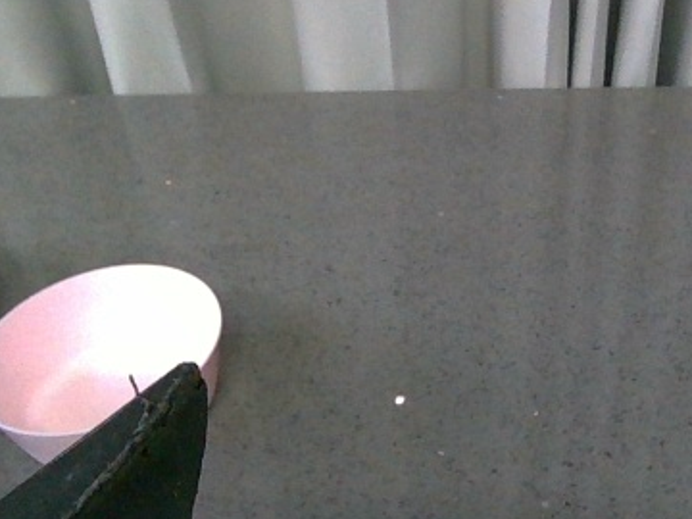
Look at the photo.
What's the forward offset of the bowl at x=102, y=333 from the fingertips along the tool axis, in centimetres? 26.3
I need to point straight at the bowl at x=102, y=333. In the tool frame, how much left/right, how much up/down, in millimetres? left: 211, then down: 206
